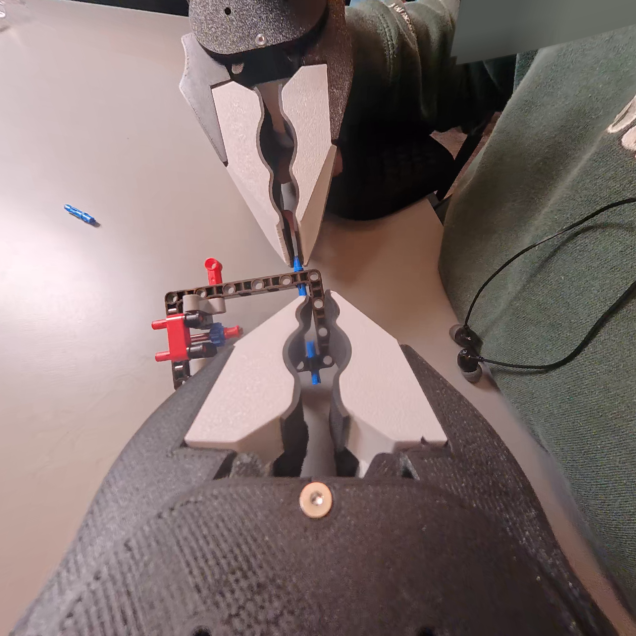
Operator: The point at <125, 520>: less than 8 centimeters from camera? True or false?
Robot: True
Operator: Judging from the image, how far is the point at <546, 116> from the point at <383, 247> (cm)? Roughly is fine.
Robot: Around 13 centimeters.
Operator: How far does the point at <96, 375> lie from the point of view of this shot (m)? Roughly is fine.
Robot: I'd say 0.15 meters.
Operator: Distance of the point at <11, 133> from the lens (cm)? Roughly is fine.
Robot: Roughly 23 centimeters.
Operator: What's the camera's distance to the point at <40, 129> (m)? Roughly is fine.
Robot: It's about 0.24 meters away.
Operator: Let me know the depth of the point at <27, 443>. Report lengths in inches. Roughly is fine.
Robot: Estimated at 5 inches.
